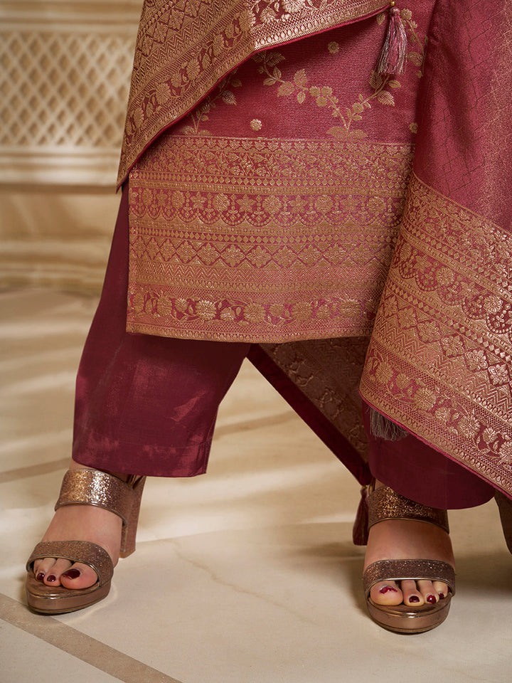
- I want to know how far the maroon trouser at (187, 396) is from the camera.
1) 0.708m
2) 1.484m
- 2
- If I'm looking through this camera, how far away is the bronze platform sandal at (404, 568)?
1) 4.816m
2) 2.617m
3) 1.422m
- 3
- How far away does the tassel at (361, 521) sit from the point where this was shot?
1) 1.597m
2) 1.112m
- 1
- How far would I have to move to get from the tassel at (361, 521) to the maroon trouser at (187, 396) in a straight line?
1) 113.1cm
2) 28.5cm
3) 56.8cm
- 2
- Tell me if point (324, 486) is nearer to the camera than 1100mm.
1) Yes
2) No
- 2
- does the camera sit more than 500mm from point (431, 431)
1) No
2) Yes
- 2
